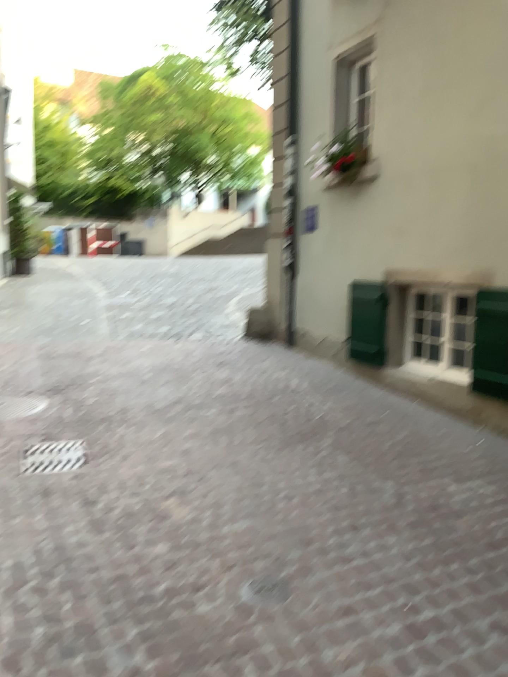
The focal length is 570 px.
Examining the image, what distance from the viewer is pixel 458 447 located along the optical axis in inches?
159

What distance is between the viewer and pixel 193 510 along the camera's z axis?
10.1ft

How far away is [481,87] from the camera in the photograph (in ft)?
14.0

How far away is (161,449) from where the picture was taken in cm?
394

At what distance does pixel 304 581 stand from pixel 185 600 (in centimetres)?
52

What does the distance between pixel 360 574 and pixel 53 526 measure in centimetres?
153

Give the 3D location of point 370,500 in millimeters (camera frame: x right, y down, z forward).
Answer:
(660, 935, 3248)

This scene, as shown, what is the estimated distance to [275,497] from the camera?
3.26 metres

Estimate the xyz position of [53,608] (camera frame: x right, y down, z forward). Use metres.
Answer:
(-0.80, 1.07, 2.24)

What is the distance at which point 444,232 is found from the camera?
186 inches

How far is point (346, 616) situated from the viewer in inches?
88.7

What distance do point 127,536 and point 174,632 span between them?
0.74m

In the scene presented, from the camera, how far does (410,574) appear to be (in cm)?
253

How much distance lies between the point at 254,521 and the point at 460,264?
282 cm

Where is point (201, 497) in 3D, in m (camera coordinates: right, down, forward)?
(-0.31, 0.92, 3.24)

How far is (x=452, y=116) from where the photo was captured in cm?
453

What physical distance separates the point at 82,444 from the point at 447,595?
2617 millimetres
